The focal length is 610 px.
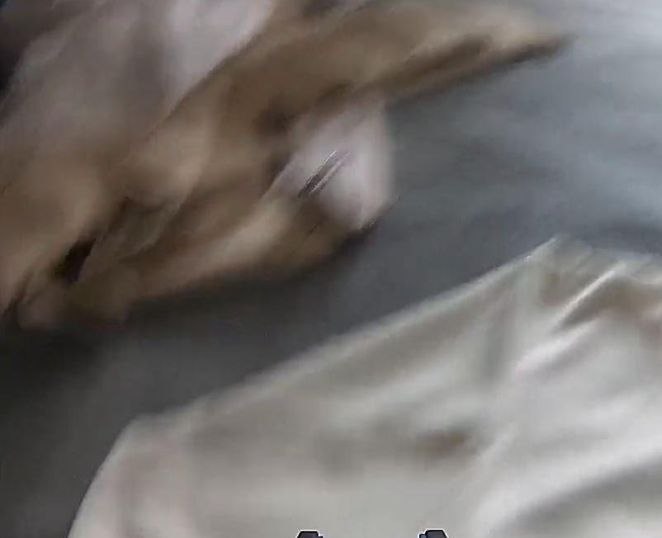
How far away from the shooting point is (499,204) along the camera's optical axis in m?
0.39

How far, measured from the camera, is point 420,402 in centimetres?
29.7

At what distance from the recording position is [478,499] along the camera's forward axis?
0.25 metres

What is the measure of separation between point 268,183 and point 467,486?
0.26 meters

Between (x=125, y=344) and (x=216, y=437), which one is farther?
(x=125, y=344)

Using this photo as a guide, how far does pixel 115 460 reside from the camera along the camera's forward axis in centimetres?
29.9

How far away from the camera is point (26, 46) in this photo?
47.0cm

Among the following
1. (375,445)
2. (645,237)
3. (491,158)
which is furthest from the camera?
(491,158)

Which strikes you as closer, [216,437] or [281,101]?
[216,437]

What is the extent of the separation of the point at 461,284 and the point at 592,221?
10.0 centimetres

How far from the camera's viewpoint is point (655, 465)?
24.9 cm

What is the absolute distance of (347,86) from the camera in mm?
476

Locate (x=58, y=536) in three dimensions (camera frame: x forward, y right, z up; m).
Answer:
(0.276, -0.145, -0.131)

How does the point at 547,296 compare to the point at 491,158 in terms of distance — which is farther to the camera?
the point at 491,158

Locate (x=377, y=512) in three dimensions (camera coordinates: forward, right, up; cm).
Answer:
(25.8, 2.0, -10.7)

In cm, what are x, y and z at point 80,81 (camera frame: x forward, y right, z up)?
(39.0, -17.1, 13.6)

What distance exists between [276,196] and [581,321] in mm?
217

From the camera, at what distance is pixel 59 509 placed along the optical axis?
0.29 m

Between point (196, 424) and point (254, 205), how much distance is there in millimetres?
163

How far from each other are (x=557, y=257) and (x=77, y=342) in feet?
0.98

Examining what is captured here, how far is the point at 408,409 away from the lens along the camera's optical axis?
0.967 feet

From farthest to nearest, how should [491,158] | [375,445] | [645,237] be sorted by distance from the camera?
[491,158], [645,237], [375,445]

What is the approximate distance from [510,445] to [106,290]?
249 mm
